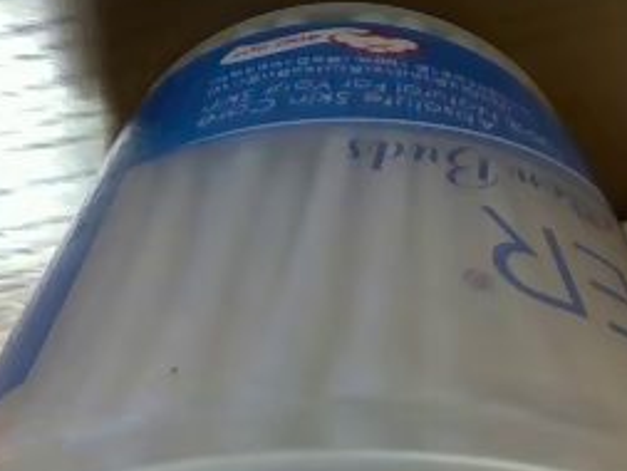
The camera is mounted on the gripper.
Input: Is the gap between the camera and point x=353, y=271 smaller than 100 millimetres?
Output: Yes
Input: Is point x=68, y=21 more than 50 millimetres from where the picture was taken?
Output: Yes
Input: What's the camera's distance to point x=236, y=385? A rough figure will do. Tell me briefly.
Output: I'd say 57 millimetres.
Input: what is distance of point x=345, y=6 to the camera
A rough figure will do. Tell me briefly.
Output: 112 millimetres from the camera.
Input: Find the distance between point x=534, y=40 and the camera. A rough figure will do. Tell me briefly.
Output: Maybe 121 millimetres.
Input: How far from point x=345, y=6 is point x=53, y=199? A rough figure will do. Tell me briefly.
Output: I get 56 millimetres.
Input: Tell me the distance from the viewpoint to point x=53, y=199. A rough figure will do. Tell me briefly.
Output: Its depth is about 129 millimetres.
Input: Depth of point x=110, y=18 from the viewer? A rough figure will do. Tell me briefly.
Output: Around 109 millimetres.
